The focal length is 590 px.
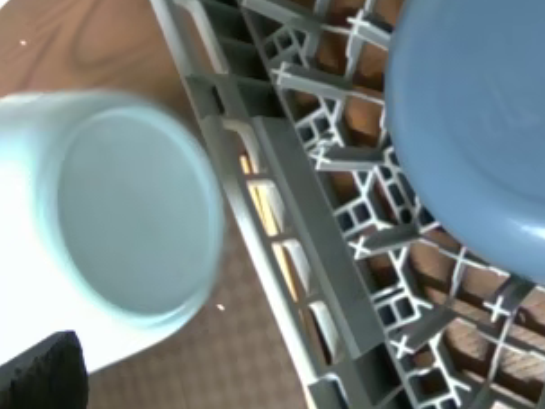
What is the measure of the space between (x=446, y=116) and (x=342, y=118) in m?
0.147

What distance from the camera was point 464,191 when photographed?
251 millimetres

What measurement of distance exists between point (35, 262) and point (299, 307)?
0.157 m

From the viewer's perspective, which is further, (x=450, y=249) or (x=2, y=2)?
(x=2, y=2)

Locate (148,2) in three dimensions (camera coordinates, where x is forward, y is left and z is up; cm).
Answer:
(50.0, 10.3, 17.1)

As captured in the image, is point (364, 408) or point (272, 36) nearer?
point (364, 408)

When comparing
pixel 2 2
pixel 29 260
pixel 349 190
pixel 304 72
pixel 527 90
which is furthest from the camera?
pixel 2 2

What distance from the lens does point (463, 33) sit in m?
0.247

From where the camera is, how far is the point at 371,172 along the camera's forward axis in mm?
376

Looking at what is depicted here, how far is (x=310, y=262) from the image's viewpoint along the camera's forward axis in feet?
1.156

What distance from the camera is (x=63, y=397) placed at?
0.104 m

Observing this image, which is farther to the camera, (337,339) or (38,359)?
(337,339)

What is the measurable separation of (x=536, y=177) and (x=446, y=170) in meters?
0.040

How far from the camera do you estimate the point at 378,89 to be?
384 millimetres

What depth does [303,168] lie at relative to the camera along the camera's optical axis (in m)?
0.393

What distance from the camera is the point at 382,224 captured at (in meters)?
0.373

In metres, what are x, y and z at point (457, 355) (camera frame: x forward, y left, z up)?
(0.365, -0.118, -0.096)

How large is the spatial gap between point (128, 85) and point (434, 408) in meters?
0.354

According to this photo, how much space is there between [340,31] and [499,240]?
0.192 metres

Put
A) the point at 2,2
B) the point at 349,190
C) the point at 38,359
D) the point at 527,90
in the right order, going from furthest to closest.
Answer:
the point at 2,2
the point at 349,190
the point at 527,90
the point at 38,359

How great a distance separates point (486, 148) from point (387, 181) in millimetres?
129

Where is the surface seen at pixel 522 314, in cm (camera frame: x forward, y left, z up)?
(34.2, -15.2, -6.7)

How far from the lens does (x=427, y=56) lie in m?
0.258
